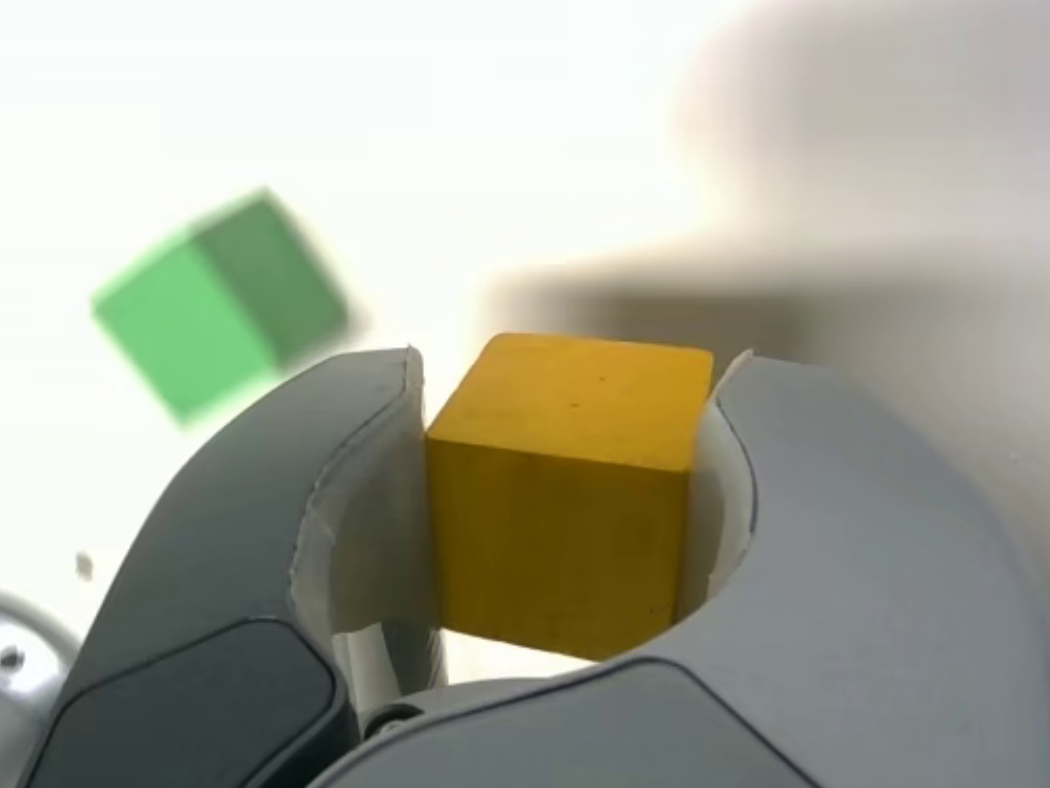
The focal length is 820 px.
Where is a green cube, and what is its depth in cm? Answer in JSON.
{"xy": [233, 300], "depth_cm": 19.1}
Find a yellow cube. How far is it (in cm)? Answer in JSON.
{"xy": [560, 447], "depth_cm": 10.7}
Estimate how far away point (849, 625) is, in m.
0.06
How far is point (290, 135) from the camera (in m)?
0.21
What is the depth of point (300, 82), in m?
0.20
